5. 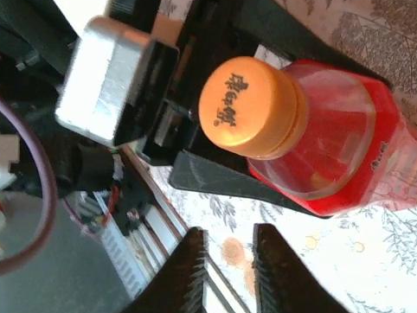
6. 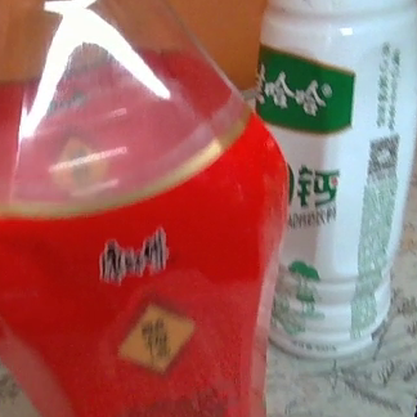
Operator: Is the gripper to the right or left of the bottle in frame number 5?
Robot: Left.
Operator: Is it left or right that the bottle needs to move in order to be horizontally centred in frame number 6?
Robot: Right.
